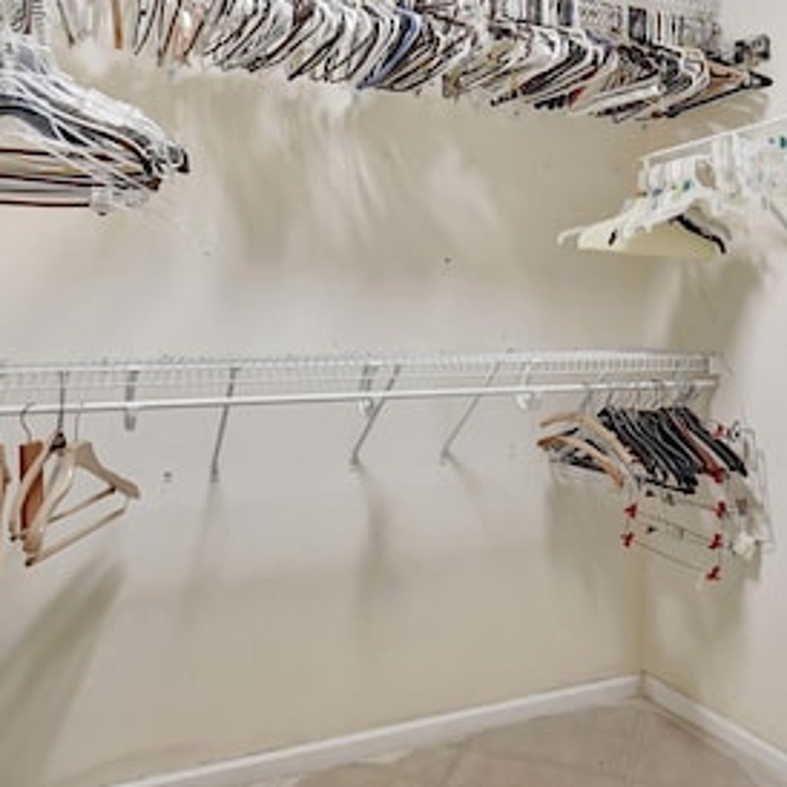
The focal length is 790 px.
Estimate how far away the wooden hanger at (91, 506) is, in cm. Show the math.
Edges: (114, 470), (27, 567)
True size ≈ 29.8 cm
Size in the image = √((114 − 27)² + (567 − 470)²) = 130 px
Depth = focal length × true size ÷ size in the image = 790 × 29.8 ÷ 130 = 181.1 cm
